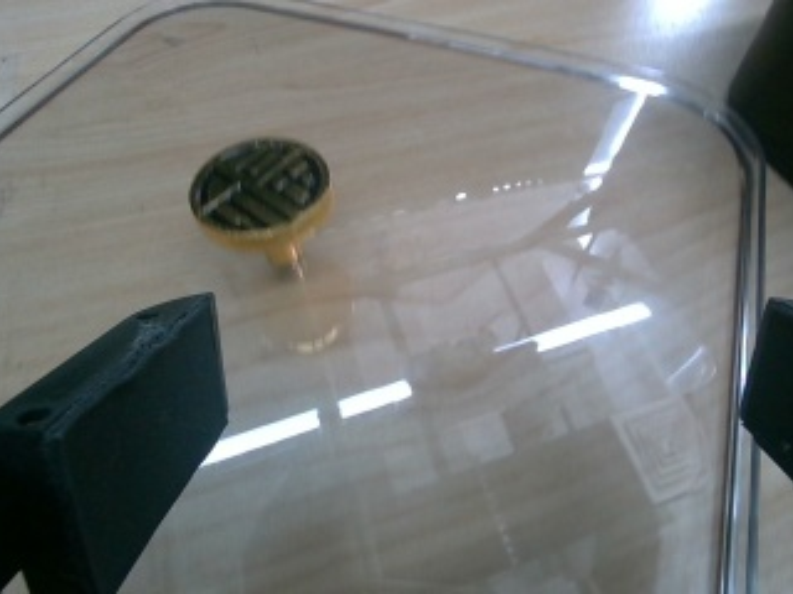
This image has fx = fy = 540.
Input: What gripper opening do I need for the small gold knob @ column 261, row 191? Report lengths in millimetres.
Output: My estimate is 33 millimetres.
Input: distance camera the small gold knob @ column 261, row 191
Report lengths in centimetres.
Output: 12.5 centimetres or so.
